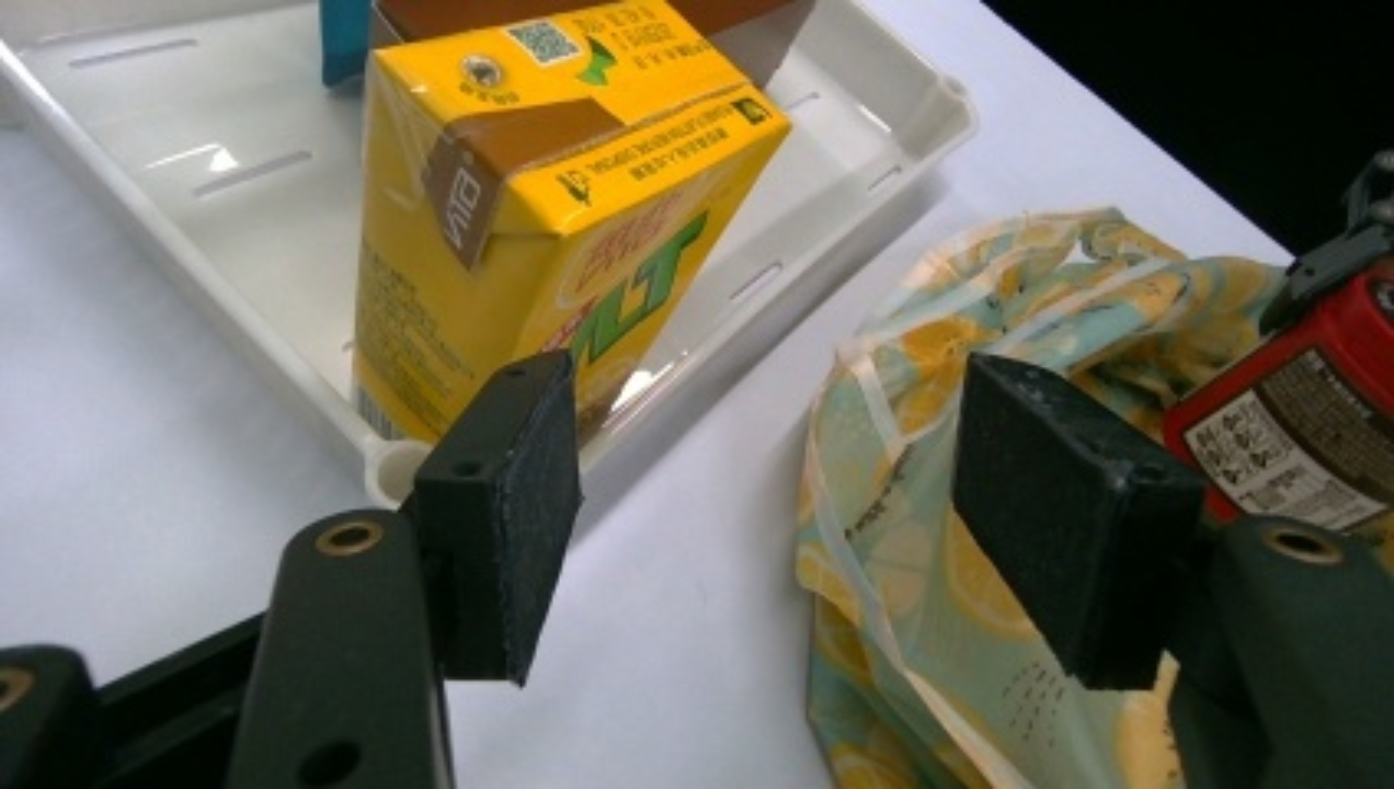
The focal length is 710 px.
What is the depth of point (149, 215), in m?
0.153
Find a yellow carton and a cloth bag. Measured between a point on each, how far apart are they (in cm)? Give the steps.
Yellow carton: pixel (573, 136), depth ≈ 11.0 cm
Cloth bag: pixel (945, 701), depth ≈ 16.1 cm
Gap across the image ≈ 13.4 cm
Depth gap = 16.1 - 11.0 = 5.1 cm
Total distance = √(gap across the image² + depth gap²) = √(13.4² + 5.1²) = 14.3 cm
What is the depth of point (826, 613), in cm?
20.2
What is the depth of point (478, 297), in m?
0.117
